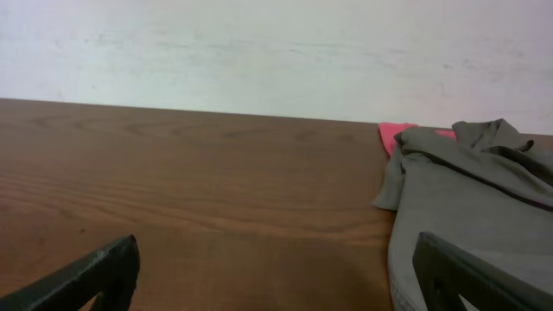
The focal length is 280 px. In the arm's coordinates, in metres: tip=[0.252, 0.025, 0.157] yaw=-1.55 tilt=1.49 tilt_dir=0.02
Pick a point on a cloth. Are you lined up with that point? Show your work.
Cloth: pixel (467, 190)
Where the gripper would land if it went straight down: below the picture
Error right in the picture ≈ 0.230 m
Error up in the picture ≈ 0.205 m
Picture right, in the arm's axes = (cos(yaw), sin(yaw)) = (cos(-1.55), sin(-1.55)) = (0.021, -1.000)
Picture up, in the arm's axes = (-sin(yaw), cos(yaw)) = (1.000, 0.021)
Move = error right · picture right + error up · picture up = 0.230 · (0.021, -1.000) + 0.205 · (1.000, 0.021) = (0.210, -0.226) m
New position = tip + move = (0.252, 0.025) + (0.210, -0.226) = (0.462, -0.201) m
Length of the move = √(0.210² + (-0.226)²) = 0.309 m
Lined up (within 0.02 m)? 0.309 ≥ 0.02, so no
